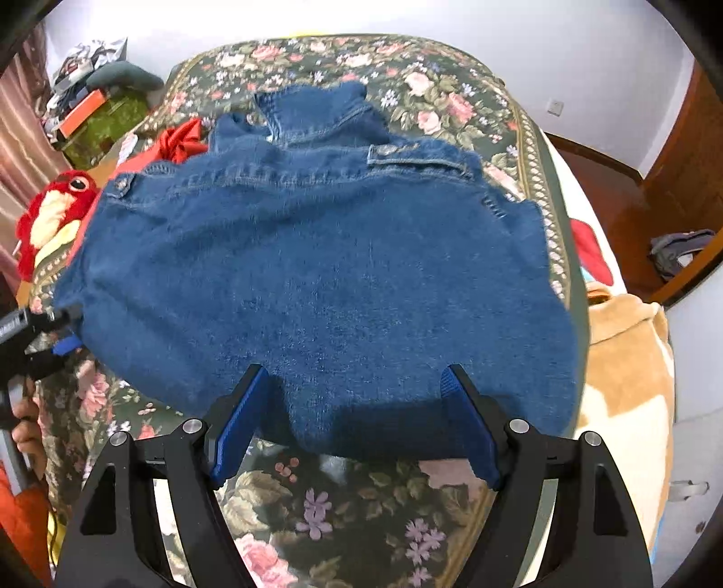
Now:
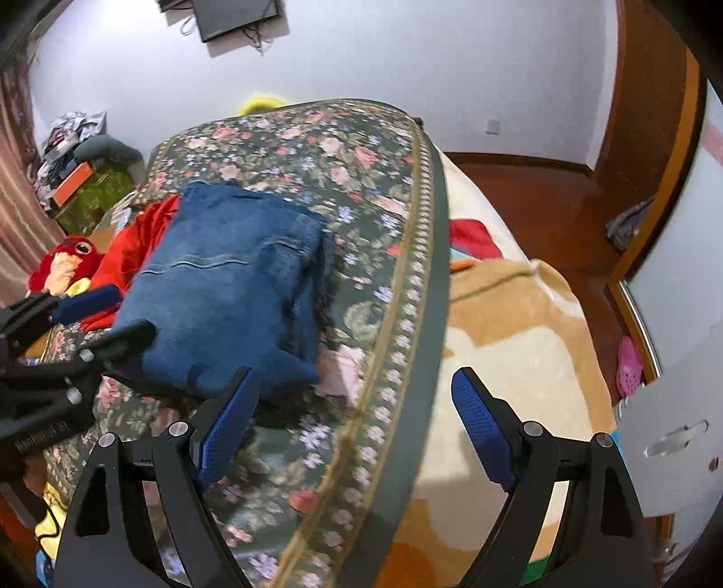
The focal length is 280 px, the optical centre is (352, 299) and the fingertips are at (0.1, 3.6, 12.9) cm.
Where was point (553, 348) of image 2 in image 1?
[662, 423]
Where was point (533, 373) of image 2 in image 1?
[644, 452]
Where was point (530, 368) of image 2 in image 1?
[644, 446]
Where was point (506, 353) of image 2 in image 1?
[631, 427]
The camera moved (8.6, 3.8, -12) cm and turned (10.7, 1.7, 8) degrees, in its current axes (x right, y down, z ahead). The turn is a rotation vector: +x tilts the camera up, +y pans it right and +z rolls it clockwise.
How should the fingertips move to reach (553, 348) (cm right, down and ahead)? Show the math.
Match in image 1: (662, 423)
Lens distortion: too large to triangulate
Estimated depth ~ 21.3 cm
Right of the camera ~ 19.1 cm
Down from the camera ~ 4.7 cm
From the fingertips = (right, down, depth) - fingertips = (19.1, 4.7, 21.3) - (0.1, 3.6, 12.9) = (19.0, 1.1, 8.4) cm
Would closing now pinch that exact spot? no
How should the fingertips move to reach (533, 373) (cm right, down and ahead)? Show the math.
Match in image 1: (644, 452)
Lens distortion: too large to triangulate
Estimated depth ~ 20.4 cm
Right of the camera ~ 16.1 cm
Down from the camera ~ 6.6 cm
From the fingertips = (right, down, depth) - fingertips = (16.1, 6.6, 20.4) - (0.1, 3.6, 12.9) = (16.0, 3.0, 7.5) cm
Would closing now pinch that exact spot? no
